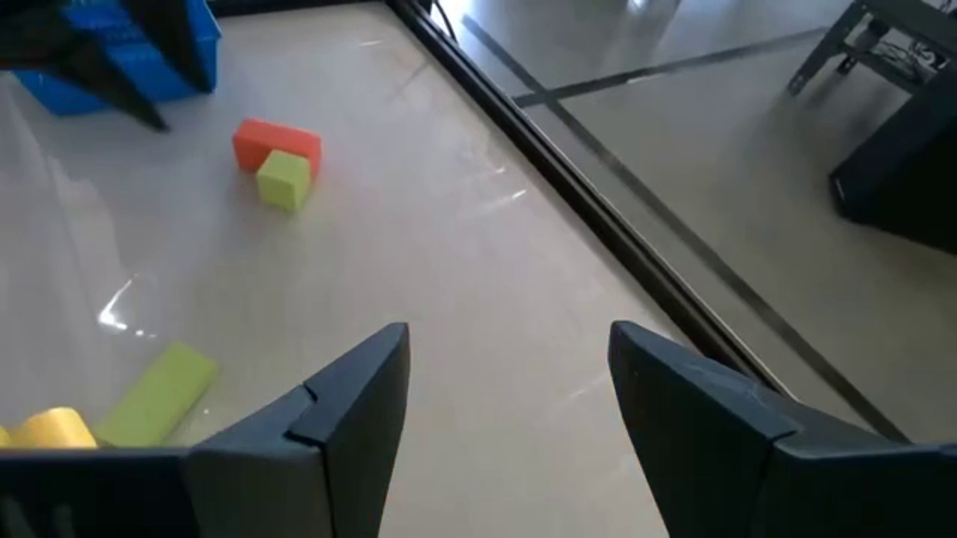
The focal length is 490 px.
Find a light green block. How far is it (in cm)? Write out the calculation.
Position in the image: (147, 413)
Endpoints: (137, 383), (179, 421)
Size in pixels = sqrt((179 - 137)**2 + (421 - 383)**2) = 57 px
Physical size ~ 3.3 cm
Depth = focal length * physical size / size in pixels = 490 * 3.3 / 57 = 28.4 cm
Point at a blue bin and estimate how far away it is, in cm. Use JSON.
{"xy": [62, 97], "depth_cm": 37.6}
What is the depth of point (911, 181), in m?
1.665
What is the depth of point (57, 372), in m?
0.276
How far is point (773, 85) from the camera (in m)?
2.415
